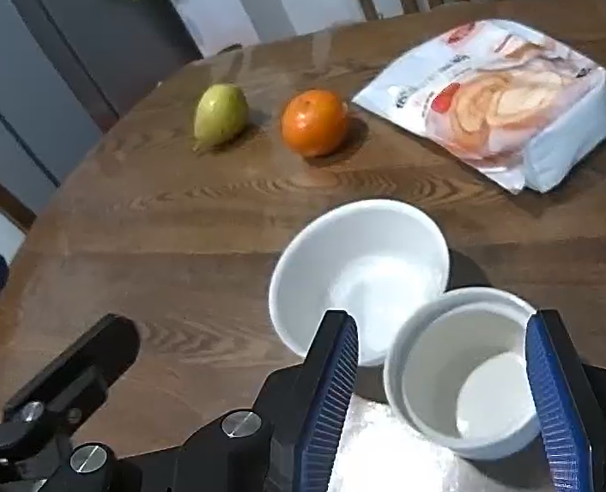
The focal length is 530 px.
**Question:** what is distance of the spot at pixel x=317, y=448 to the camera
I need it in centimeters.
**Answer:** 9.0 centimeters

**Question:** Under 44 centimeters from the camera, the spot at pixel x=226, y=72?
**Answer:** No

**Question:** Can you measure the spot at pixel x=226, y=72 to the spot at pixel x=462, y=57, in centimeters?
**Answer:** 33.9 centimeters

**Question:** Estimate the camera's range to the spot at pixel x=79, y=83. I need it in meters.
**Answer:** 1.247 meters

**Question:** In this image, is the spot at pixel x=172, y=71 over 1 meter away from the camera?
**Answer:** Yes

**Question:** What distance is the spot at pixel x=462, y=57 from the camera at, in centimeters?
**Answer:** 43.7 centimeters

